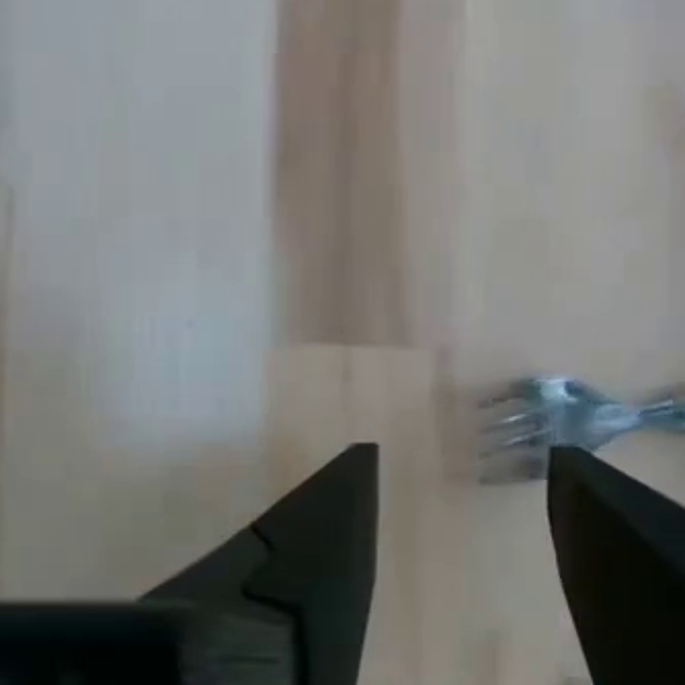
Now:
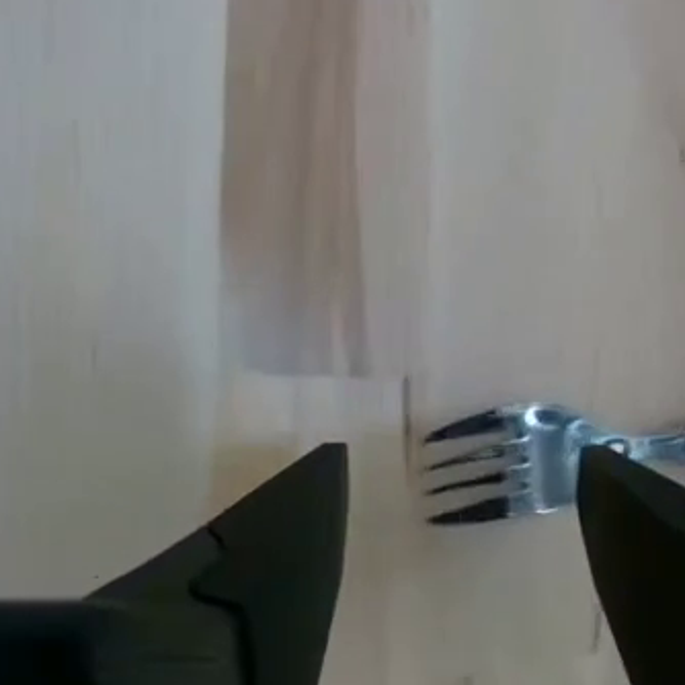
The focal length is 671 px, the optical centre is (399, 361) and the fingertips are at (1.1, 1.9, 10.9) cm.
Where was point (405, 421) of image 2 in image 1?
[436, 391]
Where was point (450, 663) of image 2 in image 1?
[478, 618]
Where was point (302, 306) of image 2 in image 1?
[346, 275]
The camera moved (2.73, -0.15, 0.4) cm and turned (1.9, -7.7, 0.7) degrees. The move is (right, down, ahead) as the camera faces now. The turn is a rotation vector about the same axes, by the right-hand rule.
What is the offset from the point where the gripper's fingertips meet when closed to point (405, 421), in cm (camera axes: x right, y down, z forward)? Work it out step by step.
Same point in image 1: (436, 391)
Lens distortion: small
Corrected for the turn = (436, 391) rotated by (-1.9, 7.7, -0.7) degrees = (528, 413)
Disparity in x = 528 - 405 = 123 px
Pixels from centre = 528 - 399 = 129 px
Depth = (focal length · move right - pixels from centre · move ahead) / disparity = (671 · 2.73 - 129 · 0.4) / 123 = (1831.83 - 51.6) / 123 = 1780.23 / 123 = 14.5 cm
Right of the camera = (x - centre x) · depth / focal length = (405 - 399) · 14.5 / 671 = 0.1 cm
Down from the camera = (y - centre y) · depth / focal length = (421 - 361) · 14.5 / 671 = 1.3 cm
Offset = (right, down, depth) - fingertips = (0.1, 1.3, 14.5) - (1.1, 1.9, 10.9) = (-1.0, -0.6, 3.6) cm
Between the fingers? no
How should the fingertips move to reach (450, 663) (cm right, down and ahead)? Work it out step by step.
Same point in image 1: (478, 618)
Lens distortion: small
Corrected for the turn = (478, 618) rotated by (-1.9, 7.7, -0.7) degrees = (577, 649)
Disparity in x = 577 - 450 = 127 px
Pixels from centre = 577 - 399 = 178 px
Depth = (focal length · move right - pixels from centre · move ahead) / disparity = (671 · 2.73 - 178 · 0.4) / 127 = (1831.83 - 71.2) / 127 = 1760.63 / 127 = 13.9 cm
Right of the camera = (x - centre x) · depth / focal length = (450 - 399) · 13.9 / 671 = 1.1 cm
Down from the camera = (y - centre y) · depth / focal length = (663 - 361) · 13.9 / 671 = 6.3 cm
Offset = (right, down, depth) - fingertips = (1.1, 6.3, 13.9) - (1.1, 1.9, 10.9) = (0.0, 4.4, 3.0) cm
Between the fingers? no
